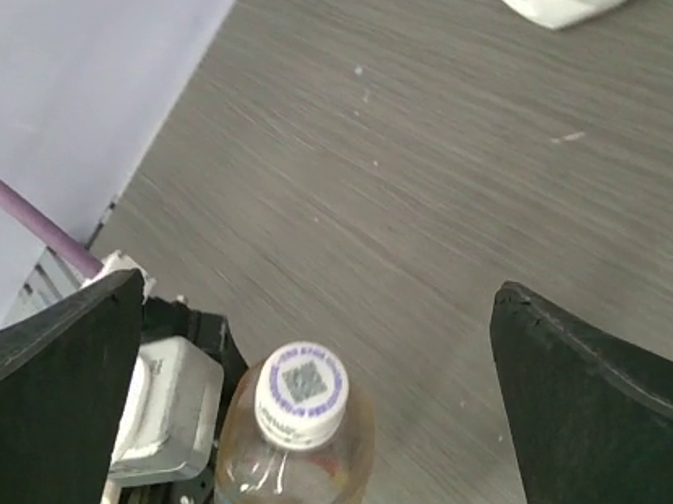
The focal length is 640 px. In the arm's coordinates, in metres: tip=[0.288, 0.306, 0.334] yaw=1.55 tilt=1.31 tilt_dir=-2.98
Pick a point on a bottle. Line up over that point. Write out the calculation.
Bottle: pixel (295, 444)
Spot straight below the gripper: (609, 403)
Offset right in the image ≈ -0.048 m
Offset up in the image ≈ -0.031 m
Image right, in the arm's axes = (cos(yaw), sin(yaw)) = (cos(1.55), sin(1.55)) = (0.021, 1.000)
Image up, in the arm's axes = (-sin(yaw), cos(yaw)) = (-1.000, 0.021)
Move = offset right * image right + offset up * image up = -0.048 * (0.021, 1.000) + (-0.031) * (-1.000, 0.021) = (0.030, -0.049) m
New position = tip + move = (0.288, 0.306) + (0.030, -0.049) = (0.318, 0.257) m
Distance to move = sqrt(0.030^2 + (-0.049)^2) = 0.057 m
Lined up already (within 0.02 m)? 0.057 >= 0.02, so no
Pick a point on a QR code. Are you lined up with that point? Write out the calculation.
QR code: pixel (302, 380)
Spot straight below the gripper: (609, 403)
Offset right in the image ≈ -0.041 m
Offset up in the image ≈ -0.012 m (measured in the arm's xy plane; from this camera angle, the point appears above the landing spot)
Image right, in the arm's axes = (cos(yaw), sin(yaw)) = (cos(1.55), sin(1.55)) = (0.021, 1.000)
Image up, in the arm's axes = (-sin(yaw), cos(yaw)) = (-1.000, 0.021)
Move = offset right * image right + offset up * image up = -0.041 * (0.021, 1.000) + (-0.012) * (-1.000, 0.021) = (0.011, -0.041) m
New position = tip + move = (0.288, 0.306) + (0.011, -0.041) = (0.299, 0.265) m
Distance to move = sqrt(0.011^2 + (-0.041)^2) = 0.042 m
Lined up (within 0.02 m)? 0.042 >= 0.02, so no
